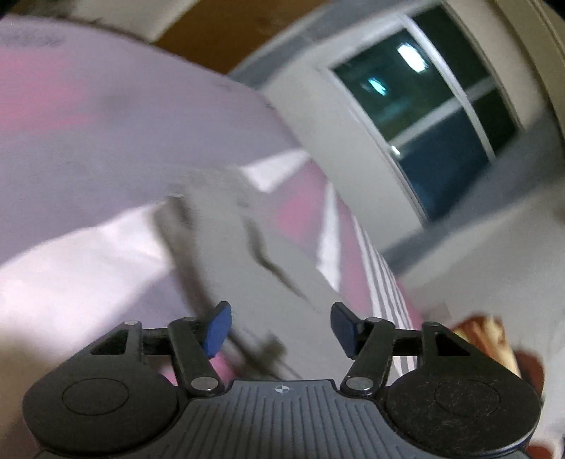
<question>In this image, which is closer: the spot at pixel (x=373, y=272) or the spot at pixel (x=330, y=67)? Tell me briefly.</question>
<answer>That would be the spot at pixel (x=373, y=272).</answer>
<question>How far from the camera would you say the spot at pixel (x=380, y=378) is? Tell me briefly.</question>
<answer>0.06m from the camera.</answer>
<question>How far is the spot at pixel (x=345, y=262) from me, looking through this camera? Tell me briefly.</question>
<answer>That's 0.57m.</answer>
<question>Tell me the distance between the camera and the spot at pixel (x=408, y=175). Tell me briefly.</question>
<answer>I'd say 1.92m.</answer>
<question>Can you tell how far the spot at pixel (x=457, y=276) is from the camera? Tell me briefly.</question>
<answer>Estimated at 1.93m.</answer>
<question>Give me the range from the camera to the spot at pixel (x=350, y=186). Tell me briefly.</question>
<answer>Depth: 1.98m.</answer>
